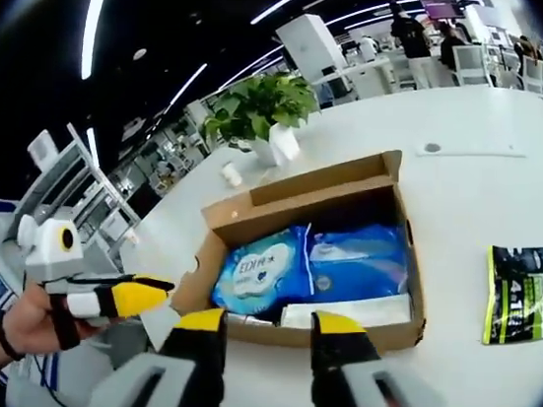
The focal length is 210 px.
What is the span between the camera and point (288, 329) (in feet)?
0.490

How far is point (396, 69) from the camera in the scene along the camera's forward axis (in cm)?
198.9

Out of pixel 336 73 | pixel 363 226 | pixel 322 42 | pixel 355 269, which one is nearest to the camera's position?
pixel 355 269

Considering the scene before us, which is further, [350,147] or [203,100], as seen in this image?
[203,100]

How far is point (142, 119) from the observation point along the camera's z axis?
4.819m

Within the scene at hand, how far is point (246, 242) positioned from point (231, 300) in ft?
0.329

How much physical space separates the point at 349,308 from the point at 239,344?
17.5 cm

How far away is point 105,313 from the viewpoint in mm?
117

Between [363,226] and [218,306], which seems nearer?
[363,226]

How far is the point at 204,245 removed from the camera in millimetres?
318

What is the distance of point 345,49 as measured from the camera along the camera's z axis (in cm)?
431.8

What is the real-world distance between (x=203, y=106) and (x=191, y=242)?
20.764 feet

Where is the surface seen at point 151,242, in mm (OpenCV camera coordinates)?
(-525, 166, 787)

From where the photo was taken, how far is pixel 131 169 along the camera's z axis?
16.935 feet

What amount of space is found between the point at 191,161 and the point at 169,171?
0.688 metres

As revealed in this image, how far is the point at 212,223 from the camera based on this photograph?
354 mm

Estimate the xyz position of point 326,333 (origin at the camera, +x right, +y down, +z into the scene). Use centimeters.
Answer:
(2.3, 5.4, 7.2)

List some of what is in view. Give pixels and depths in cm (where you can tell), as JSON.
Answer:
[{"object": "EDI pack", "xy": [264, 267], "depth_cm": 26.3}, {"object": "black-and-green packet", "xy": [524, 293]}, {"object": "box", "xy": [416, 277], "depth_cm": 12.3}, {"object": "table", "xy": [476, 188]}]
